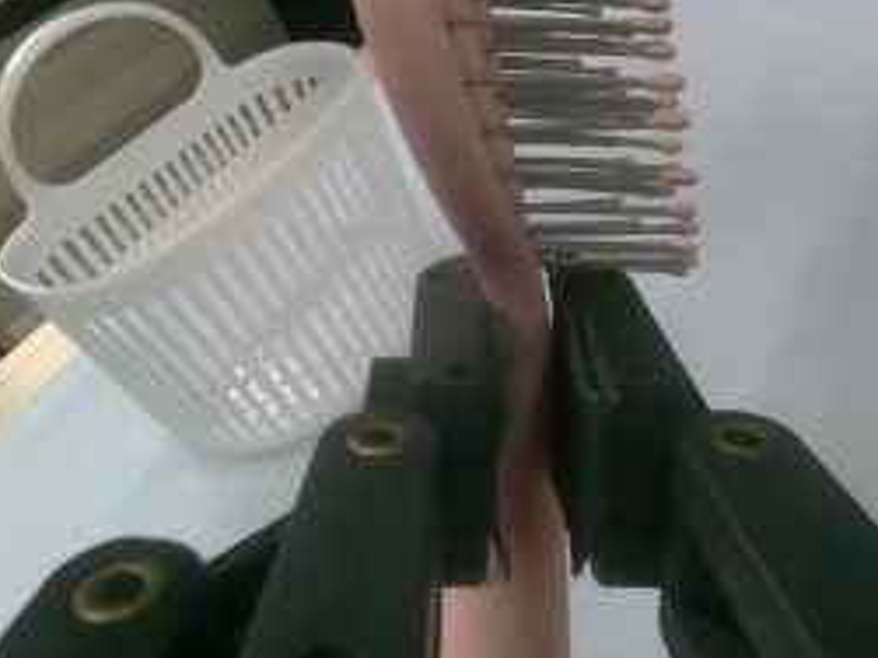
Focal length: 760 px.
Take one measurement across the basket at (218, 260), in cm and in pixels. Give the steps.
Actual span ~ 13.7 cm
Opposite edges: (159, 417), (234, 68)
Span in pixels = sqrt((234 - 159)**2 + (417 - 68)**2) = 357 px
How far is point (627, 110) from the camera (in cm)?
9.1
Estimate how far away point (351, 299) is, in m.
0.25
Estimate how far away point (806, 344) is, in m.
0.22
